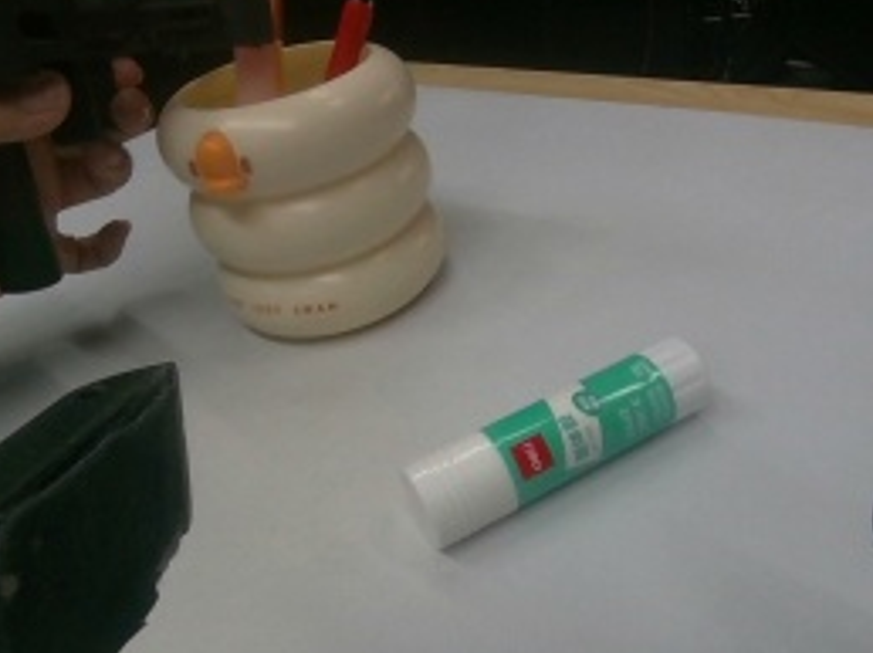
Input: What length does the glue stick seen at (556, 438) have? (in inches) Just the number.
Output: 3.8
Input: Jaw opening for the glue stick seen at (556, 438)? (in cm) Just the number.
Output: 2.5
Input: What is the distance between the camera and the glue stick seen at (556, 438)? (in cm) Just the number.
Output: 20.9
